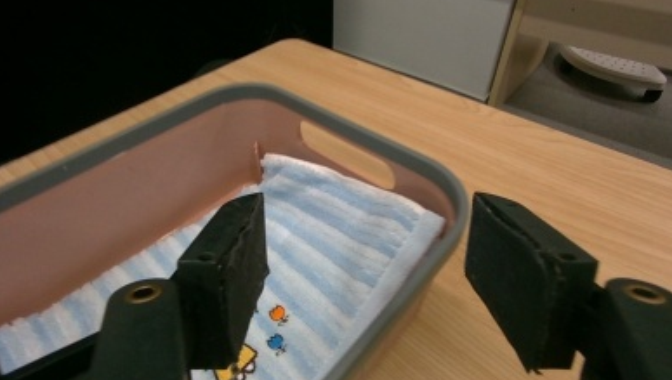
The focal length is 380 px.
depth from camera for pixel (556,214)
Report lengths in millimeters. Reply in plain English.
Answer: Depth: 287 mm.
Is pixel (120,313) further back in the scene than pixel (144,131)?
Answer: no
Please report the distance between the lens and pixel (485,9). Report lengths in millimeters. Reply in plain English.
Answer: I'd estimate 1186 mm.
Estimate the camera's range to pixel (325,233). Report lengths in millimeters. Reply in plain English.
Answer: About 236 mm from the camera.
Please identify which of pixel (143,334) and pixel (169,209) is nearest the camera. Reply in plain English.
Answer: It looks like pixel (143,334) is nearer.
